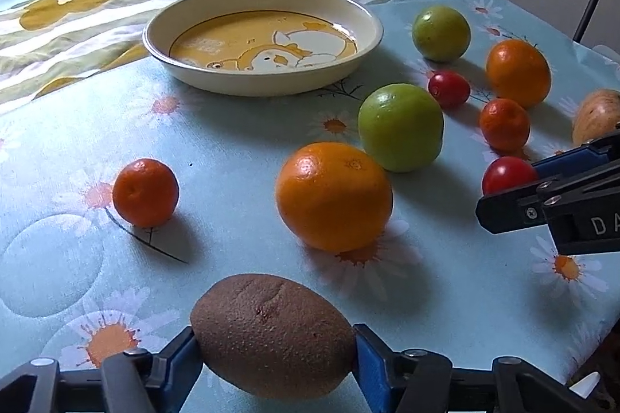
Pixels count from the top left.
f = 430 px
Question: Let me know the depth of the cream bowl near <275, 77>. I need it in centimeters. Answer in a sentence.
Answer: The cream bowl near <275, 77> is at a depth of 27.0 centimeters.

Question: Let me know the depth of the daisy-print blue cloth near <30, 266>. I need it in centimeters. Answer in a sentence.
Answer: The daisy-print blue cloth near <30, 266> is at a depth of 21.4 centimeters.

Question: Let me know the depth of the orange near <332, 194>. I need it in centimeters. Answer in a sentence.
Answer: The orange near <332, 194> is at a depth of 19.1 centimeters.

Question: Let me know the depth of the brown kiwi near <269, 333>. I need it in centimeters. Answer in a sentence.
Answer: The brown kiwi near <269, 333> is at a depth of 12.8 centimeters.

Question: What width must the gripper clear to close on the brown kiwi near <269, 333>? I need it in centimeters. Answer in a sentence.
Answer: The brown kiwi near <269, 333> is roughly 5.3 centimeters across.

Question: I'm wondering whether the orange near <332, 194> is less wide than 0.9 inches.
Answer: No

